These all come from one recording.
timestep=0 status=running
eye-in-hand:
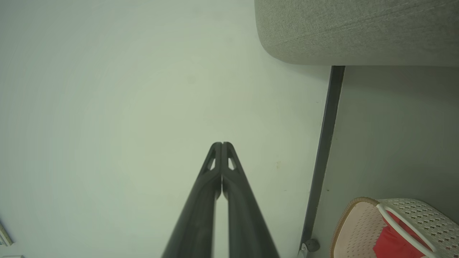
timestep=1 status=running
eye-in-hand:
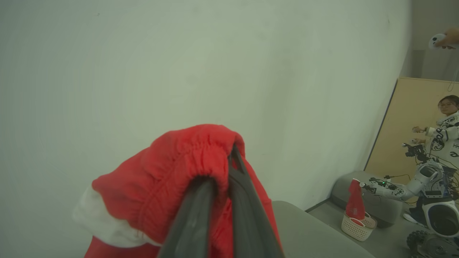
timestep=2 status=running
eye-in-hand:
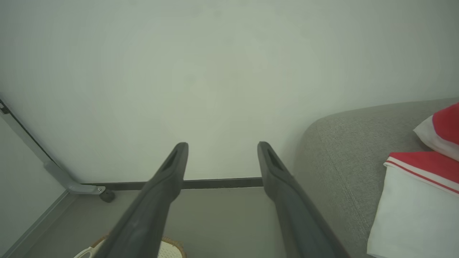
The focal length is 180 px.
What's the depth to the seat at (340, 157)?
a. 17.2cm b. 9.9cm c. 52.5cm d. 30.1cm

d. 30.1cm

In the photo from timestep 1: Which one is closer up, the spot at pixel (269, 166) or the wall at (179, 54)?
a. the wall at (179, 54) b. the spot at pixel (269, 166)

a. the wall at (179, 54)

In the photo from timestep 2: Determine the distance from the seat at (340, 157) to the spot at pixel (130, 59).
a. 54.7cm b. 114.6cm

a. 54.7cm

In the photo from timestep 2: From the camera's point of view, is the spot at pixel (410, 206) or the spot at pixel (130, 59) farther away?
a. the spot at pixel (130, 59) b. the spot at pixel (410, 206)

a. the spot at pixel (130, 59)

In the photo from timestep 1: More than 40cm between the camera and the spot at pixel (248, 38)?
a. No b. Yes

b. Yes

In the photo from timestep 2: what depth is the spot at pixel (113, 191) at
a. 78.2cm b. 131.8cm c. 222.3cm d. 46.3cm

a. 78.2cm

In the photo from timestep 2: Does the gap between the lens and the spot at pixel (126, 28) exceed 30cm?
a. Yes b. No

a. Yes

